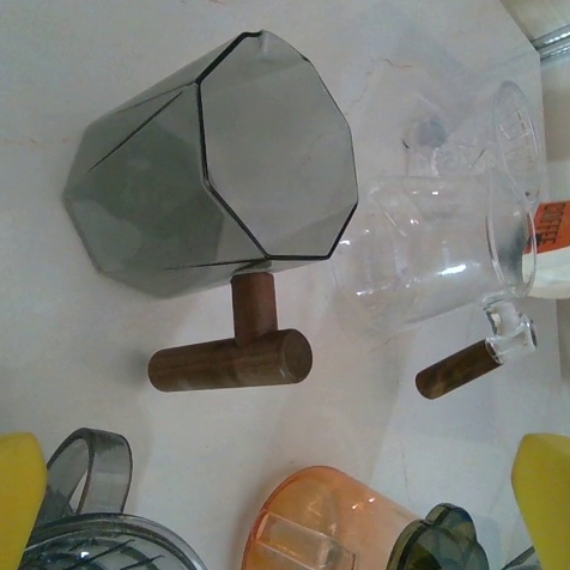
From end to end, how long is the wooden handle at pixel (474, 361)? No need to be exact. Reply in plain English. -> The maximum extent of the wooden handle at pixel (474, 361) is roughly 6 cm.
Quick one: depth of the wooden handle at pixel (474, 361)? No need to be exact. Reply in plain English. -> The estimated depth of the wooden handle at pixel (474, 361) from the camera is 31 cm.
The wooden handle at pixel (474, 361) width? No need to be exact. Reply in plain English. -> The wooden handle at pixel (474, 361) is approximately 2 cm in width.
